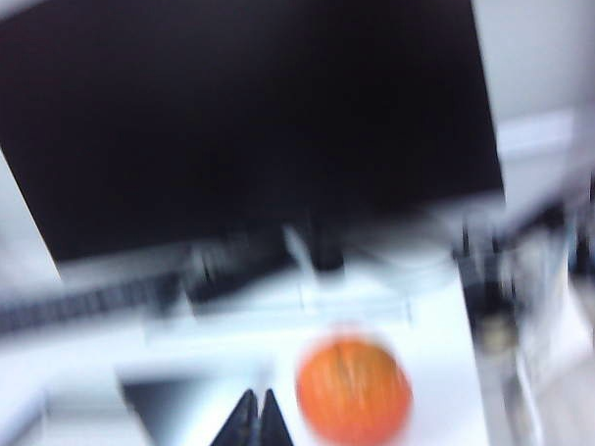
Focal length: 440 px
How far does the camera sit from the surface at <319, 437>?
Options: 670 mm | 423 mm | 267 mm | 168 mm

267 mm

Find the distance between the surface at <537, 271> and the camera.
Options: 418 mm | 204 mm | 853 mm | 100 mm

418 mm

If you measured straight from the surface at <439, 248> to the surface at <231, 38> with a ruler, what would you get?
Options: 148 mm | 324 mm

324 mm

